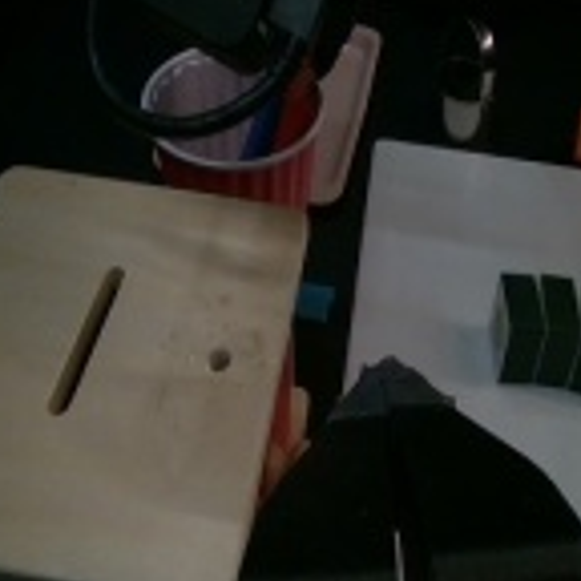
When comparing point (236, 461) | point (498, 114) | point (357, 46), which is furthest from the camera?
point (357, 46)

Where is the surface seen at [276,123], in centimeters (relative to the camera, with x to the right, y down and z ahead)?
(-0.7, -7.0, 35.4)

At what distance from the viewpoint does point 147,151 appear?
0.54 m

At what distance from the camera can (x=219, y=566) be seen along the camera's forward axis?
0.655 feet

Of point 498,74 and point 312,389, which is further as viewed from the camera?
point 498,74

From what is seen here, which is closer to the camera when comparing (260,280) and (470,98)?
(260,280)

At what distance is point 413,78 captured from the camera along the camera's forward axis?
0.59 metres

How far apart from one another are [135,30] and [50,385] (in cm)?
47.7

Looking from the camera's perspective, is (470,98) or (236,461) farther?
(470,98)

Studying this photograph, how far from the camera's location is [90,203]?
30.2cm

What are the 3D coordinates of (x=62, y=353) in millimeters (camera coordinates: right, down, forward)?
(-87, 18, 250)

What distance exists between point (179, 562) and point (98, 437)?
49mm

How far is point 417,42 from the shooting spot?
2.073 feet

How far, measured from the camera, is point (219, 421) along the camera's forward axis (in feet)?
0.75

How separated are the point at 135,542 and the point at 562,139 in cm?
46.1

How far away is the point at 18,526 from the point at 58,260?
0.10 metres

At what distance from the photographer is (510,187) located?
480 millimetres

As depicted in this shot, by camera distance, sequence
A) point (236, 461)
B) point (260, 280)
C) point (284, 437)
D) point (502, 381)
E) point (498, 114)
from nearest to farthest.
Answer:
point (236, 461), point (260, 280), point (284, 437), point (502, 381), point (498, 114)

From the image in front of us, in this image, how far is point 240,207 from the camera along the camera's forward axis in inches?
11.60

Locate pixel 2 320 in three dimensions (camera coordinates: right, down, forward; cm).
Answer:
(-11.4, 0.9, 26.2)

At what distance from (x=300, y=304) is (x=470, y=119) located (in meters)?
0.21

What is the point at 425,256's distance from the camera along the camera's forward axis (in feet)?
1.42

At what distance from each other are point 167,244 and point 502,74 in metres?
0.43
